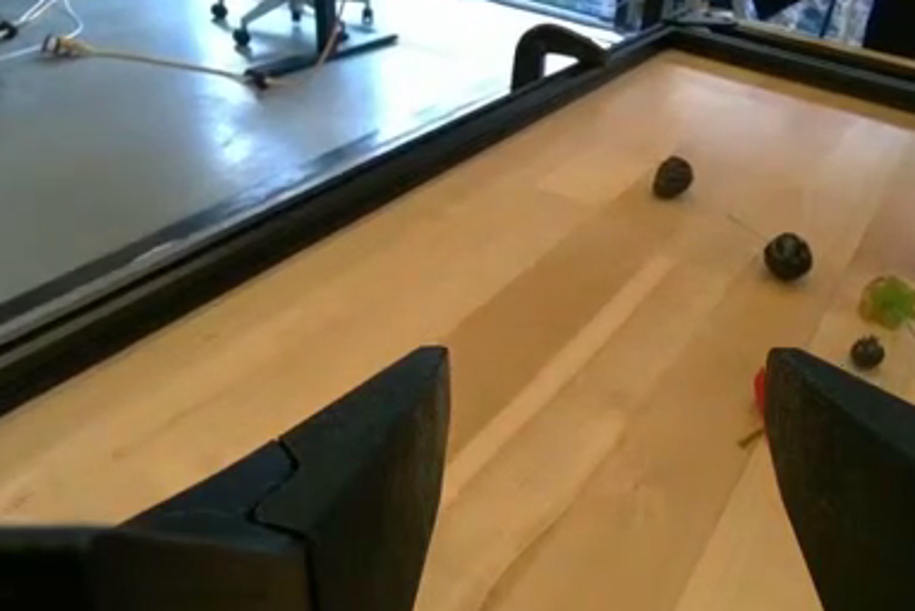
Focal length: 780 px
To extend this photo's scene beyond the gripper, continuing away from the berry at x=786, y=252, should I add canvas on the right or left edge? left
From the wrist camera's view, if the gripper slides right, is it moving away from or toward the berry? toward
